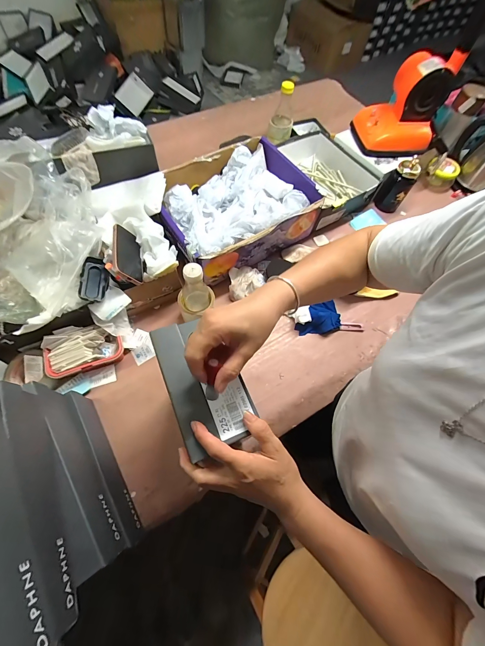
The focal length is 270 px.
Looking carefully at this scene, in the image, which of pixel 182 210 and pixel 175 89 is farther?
pixel 175 89

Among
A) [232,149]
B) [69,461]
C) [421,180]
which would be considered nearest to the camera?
[69,461]

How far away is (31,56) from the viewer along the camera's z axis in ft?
6.01

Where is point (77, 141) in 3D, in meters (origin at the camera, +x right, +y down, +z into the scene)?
(-0.406, -0.446, 0.675)

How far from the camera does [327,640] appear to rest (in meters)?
0.55

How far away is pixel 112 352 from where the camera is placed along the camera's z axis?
0.66 meters

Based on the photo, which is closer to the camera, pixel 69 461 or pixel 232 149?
pixel 69 461

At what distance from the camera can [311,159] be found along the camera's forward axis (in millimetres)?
1001

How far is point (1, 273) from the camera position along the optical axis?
2.019 ft

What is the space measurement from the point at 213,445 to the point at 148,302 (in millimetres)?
474

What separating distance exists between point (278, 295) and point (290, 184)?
1.869 ft

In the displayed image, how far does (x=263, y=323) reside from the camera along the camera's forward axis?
31.1 centimetres

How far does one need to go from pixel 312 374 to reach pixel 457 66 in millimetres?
928

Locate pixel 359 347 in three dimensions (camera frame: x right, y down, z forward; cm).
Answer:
(30.1, 6.3, 70.7)

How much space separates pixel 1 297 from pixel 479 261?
77.1 cm

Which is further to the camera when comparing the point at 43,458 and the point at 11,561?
the point at 43,458

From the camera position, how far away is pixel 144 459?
584 millimetres

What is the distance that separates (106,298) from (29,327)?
150 millimetres

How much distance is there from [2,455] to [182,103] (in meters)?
2.41

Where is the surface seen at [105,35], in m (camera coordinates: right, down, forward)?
(-0.969, -2.034, 1.940)

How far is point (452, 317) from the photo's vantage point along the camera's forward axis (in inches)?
9.66

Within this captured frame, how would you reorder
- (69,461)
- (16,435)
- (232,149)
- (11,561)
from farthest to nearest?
(232,149) > (69,461) > (16,435) > (11,561)

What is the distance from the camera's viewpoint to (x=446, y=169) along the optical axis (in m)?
0.99
